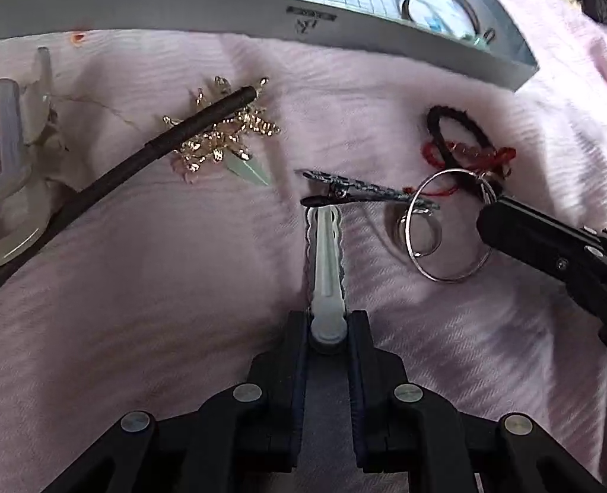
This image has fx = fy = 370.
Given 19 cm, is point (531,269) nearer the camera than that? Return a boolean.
True

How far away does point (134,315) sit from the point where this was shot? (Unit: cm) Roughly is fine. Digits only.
9

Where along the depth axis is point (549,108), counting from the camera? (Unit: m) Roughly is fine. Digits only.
0.23

